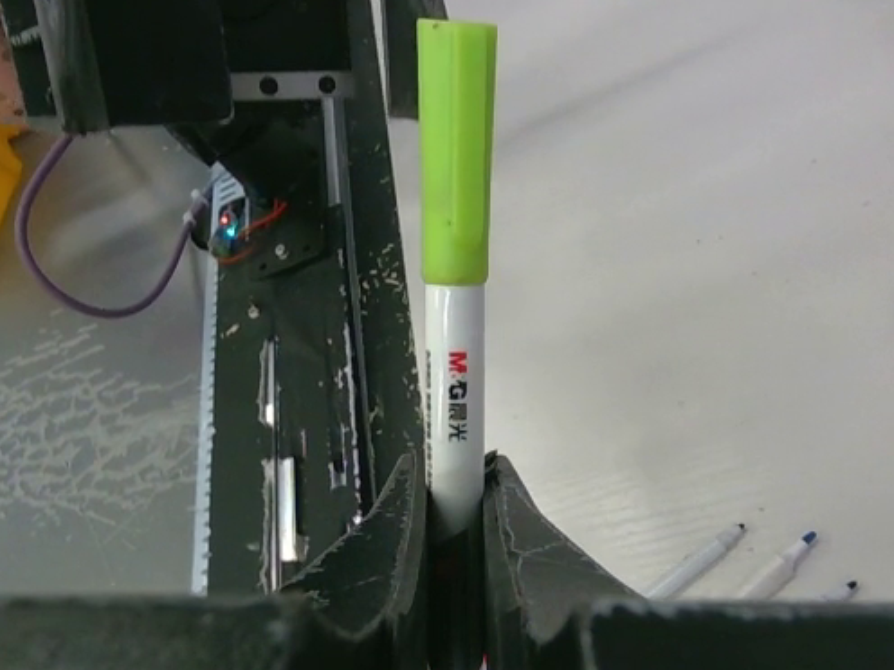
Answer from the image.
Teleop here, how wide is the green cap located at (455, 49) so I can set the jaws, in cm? 1.1 cm or so.
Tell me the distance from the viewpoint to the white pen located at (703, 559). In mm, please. Somewhere near 338 mm.
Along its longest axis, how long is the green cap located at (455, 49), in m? About 0.038 m.
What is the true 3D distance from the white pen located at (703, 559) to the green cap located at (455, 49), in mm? Somewhere around 294 mm.
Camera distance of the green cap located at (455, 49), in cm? I'd estimate 10.1 cm.
